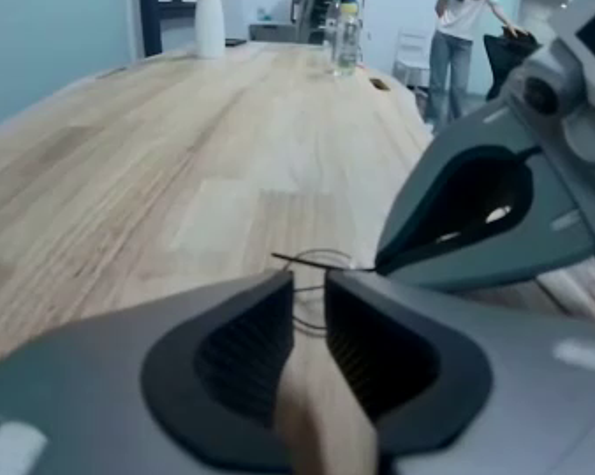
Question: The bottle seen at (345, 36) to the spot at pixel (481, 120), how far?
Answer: Around 54.6 centimetres

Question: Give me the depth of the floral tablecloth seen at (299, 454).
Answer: The camera can't see the floral tablecloth from here.

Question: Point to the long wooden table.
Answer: (148, 178)

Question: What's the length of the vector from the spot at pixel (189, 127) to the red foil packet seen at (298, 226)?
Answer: This image doesn't seem to have a red foil packet in it.

